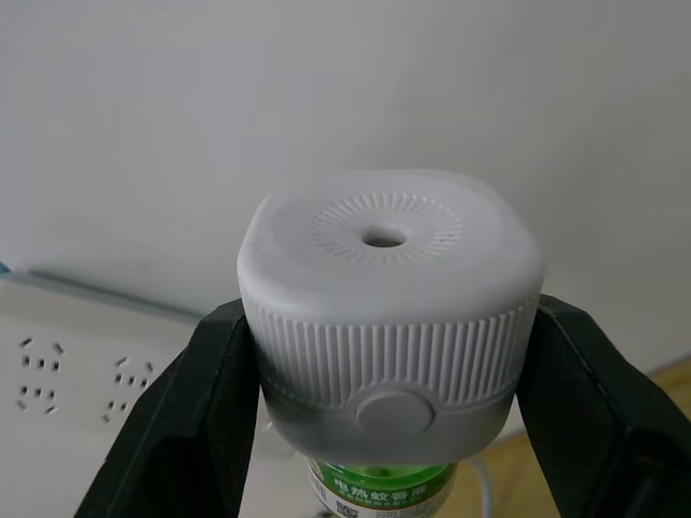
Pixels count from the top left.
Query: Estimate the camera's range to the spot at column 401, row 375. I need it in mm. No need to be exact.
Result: 67 mm.
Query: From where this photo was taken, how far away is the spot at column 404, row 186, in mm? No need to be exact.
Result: 99 mm.
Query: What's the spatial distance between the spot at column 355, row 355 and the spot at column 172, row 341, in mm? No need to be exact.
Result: 172 mm.
